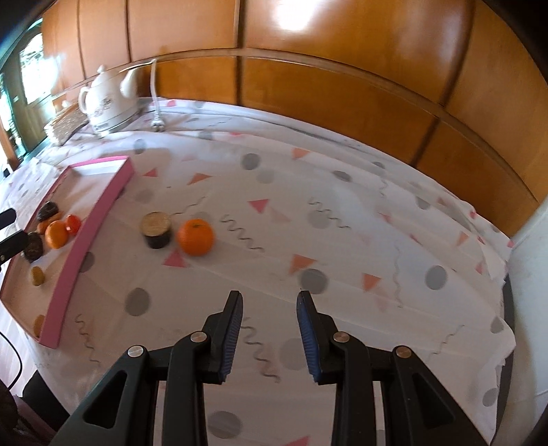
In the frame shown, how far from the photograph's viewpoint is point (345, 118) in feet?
1.154

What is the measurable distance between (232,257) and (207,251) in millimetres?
29

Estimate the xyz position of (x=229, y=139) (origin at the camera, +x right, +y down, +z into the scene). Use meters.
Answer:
(-0.072, -0.136, 0.321)

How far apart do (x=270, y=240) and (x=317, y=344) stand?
17.6 centimetres

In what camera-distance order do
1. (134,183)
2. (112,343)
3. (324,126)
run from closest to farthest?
1. (112,343)
2. (134,183)
3. (324,126)

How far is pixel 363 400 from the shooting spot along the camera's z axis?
0.134ft

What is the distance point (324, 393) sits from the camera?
0.142 metres

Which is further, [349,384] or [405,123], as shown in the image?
[405,123]

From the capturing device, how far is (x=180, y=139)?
0.324 meters

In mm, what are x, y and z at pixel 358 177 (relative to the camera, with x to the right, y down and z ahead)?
(125, -69, 293)

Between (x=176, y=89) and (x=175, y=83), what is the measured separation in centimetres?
1.6

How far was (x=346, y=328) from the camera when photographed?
18.4cm

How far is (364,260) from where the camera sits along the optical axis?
238mm

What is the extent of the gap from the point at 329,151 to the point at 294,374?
0.337 meters

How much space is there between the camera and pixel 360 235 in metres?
0.260

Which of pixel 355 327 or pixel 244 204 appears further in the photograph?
pixel 244 204

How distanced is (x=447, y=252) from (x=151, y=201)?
0.453m

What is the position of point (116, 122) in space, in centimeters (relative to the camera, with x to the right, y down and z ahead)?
(-39.8, -26.9, 38.7)

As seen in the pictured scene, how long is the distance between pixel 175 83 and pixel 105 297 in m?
0.503

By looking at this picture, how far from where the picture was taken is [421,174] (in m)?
0.342

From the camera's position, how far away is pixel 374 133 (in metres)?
0.348

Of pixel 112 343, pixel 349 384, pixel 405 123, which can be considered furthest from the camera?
pixel 405 123

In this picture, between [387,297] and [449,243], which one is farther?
[449,243]
